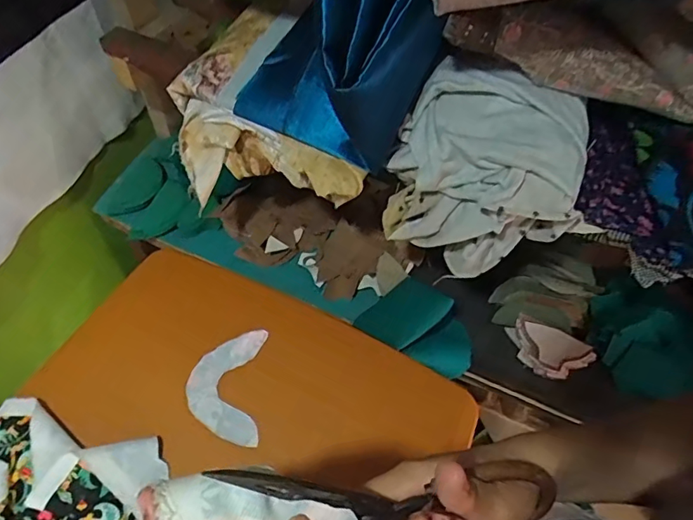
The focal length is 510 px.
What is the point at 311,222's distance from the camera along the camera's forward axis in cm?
81.7

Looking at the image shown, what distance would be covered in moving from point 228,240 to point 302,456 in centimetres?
38.0

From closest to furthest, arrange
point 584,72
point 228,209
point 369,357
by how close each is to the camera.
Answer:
point 584,72, point 369,357, point 228,209

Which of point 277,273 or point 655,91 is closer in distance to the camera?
point 655,91

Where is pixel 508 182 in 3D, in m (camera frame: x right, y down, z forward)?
(0.151, -0.073, 0.482)

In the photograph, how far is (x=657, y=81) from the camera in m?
0.473

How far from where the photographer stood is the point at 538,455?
302 millimetres

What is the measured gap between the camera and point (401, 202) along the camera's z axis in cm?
57.3

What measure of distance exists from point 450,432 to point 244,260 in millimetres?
403

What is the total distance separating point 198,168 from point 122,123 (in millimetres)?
398

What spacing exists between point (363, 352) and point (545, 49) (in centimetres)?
36.9

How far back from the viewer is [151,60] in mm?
683

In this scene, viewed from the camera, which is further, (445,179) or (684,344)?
(684,344)

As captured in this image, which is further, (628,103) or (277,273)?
(277,273)

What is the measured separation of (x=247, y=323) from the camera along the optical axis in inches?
24.82

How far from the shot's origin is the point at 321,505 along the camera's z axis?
24.0 centimetres

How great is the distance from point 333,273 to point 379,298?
81 mm

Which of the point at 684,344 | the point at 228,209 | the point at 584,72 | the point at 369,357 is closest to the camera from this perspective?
the point at 584,72

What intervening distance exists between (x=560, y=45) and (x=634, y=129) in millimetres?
122

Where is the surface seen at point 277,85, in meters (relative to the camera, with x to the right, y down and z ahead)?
(-0.076, -0.192, 0.555)

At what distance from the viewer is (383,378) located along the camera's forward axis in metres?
0.583

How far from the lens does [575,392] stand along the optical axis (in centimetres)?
67.4

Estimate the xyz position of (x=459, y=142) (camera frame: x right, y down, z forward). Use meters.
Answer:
(0.110, -0.114, 0.500)
